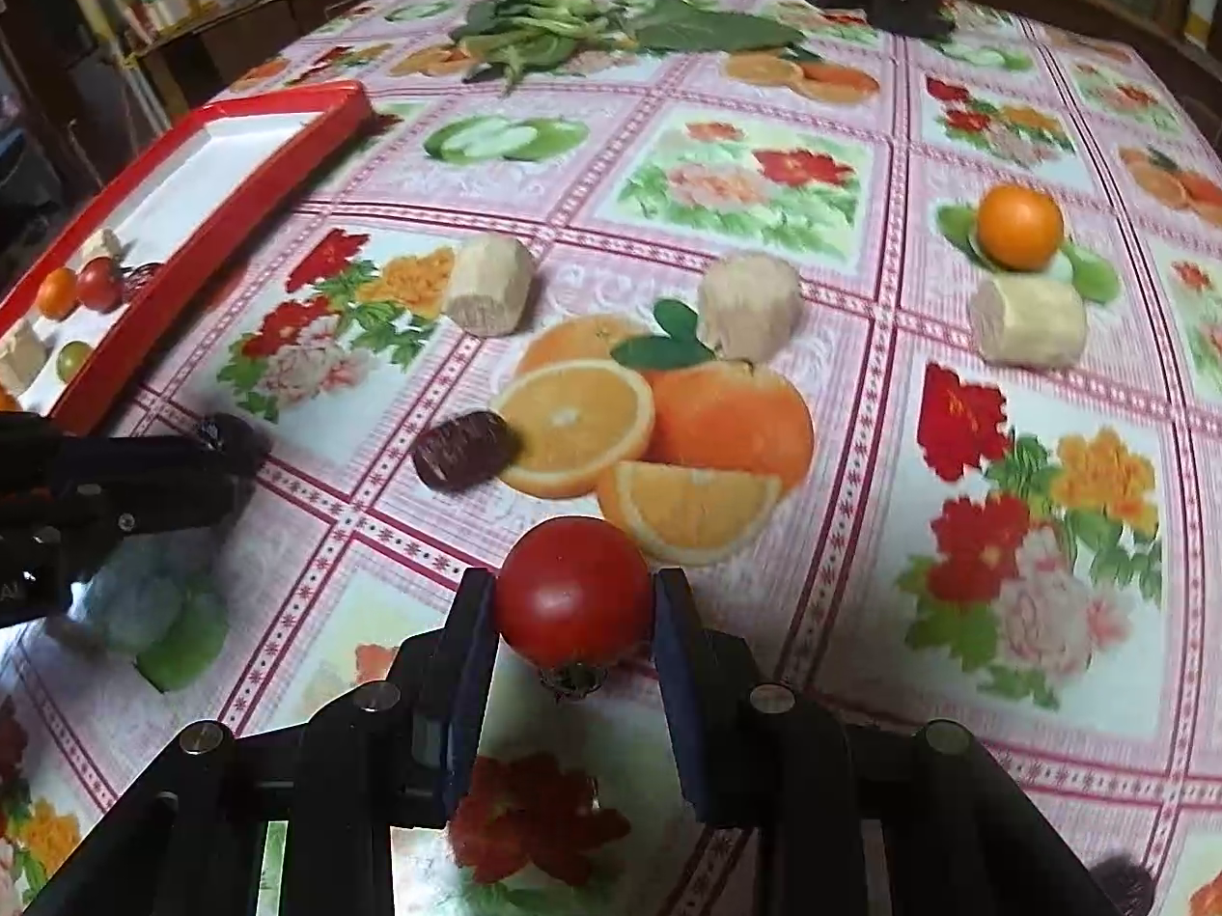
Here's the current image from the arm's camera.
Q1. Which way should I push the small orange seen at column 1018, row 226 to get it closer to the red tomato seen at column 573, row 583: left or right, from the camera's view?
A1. left

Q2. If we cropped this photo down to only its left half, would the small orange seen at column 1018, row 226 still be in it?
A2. no

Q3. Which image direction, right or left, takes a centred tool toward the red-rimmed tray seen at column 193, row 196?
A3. left

